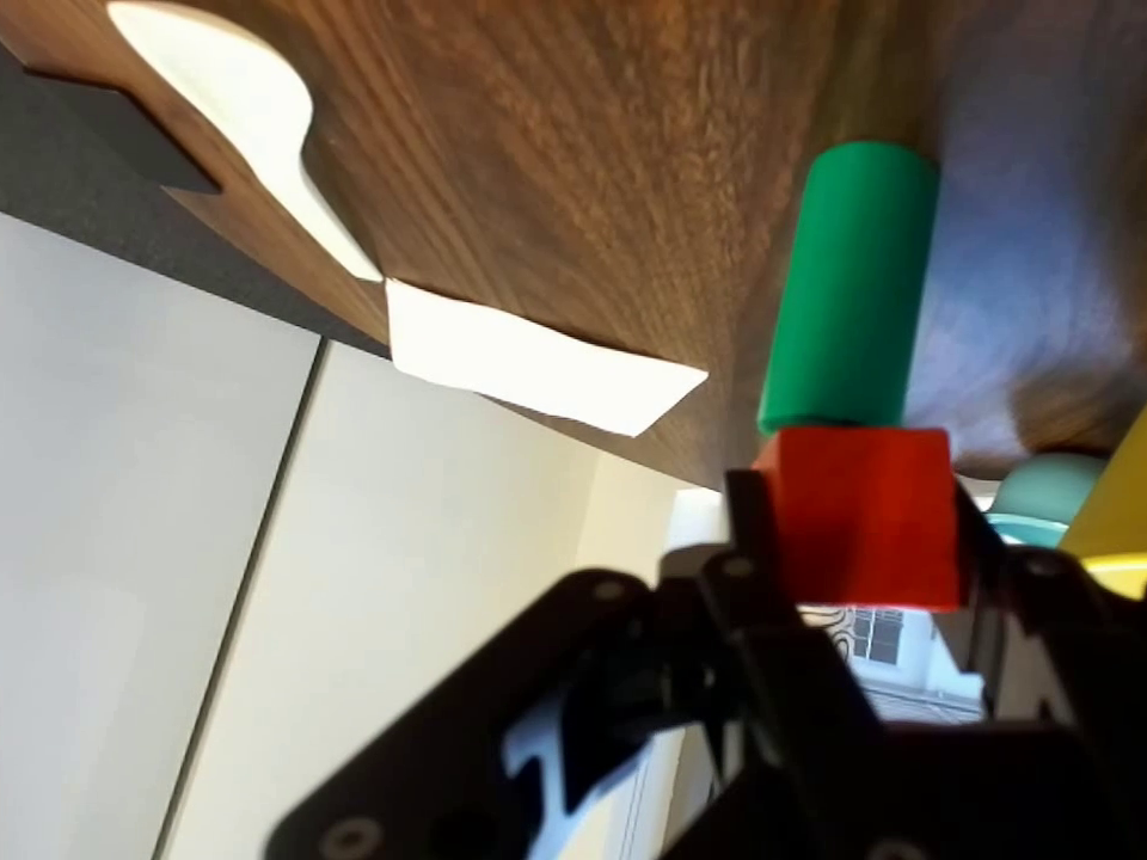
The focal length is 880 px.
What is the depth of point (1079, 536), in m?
0.227
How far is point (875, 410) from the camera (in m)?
0.166
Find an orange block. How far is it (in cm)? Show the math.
Pixel: (864, 516)
Edges: (774, 520), (957, 520)
Apparent size = 957 - 774 = 183 px
Physical size ≈ 3.0 cm
Depth = focal length * physical size / apparent size = 880 * 3.0 / 183 = 14.4 cm
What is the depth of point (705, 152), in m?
0.198
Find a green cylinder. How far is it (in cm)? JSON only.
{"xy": [852, 287], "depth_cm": 17.4}
